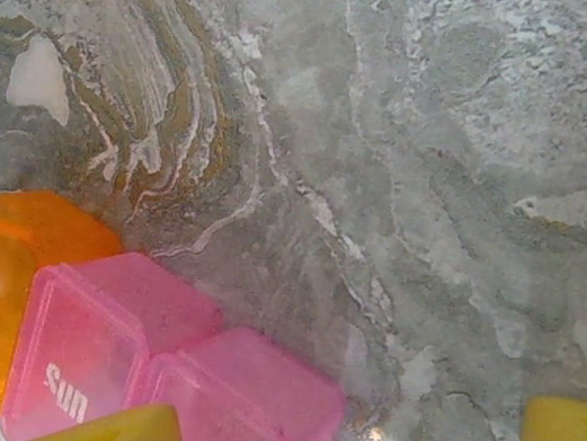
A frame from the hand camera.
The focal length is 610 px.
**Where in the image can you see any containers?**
(157, 386)

